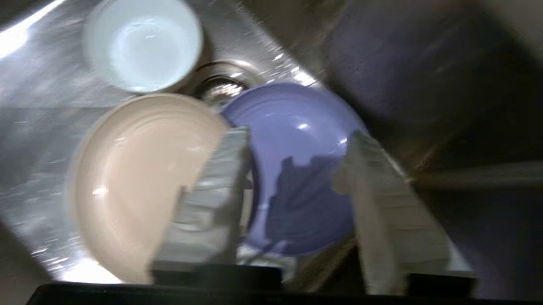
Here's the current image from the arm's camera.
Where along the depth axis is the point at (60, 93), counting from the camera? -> 32.5 centimetres
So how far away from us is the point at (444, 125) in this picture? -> 27.2 centimetres
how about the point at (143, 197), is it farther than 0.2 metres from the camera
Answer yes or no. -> yes
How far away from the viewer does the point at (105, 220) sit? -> 28.7 centimetres
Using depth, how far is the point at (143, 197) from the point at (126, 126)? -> 7.7 centimetres
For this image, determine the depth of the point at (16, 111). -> 31.8 centimetres
